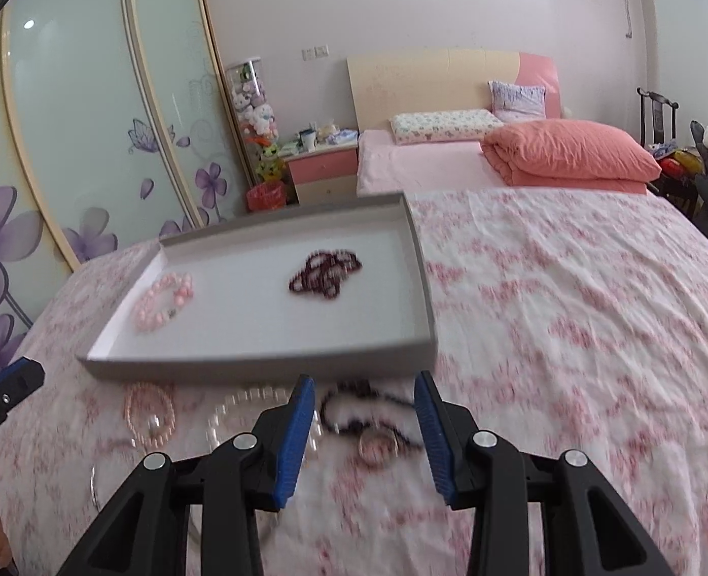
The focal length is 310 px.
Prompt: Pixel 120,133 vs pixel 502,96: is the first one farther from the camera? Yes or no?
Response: No.

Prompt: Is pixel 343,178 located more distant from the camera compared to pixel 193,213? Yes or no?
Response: Yes.

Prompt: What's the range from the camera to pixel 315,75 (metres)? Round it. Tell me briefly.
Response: The depth is 1.8 m.

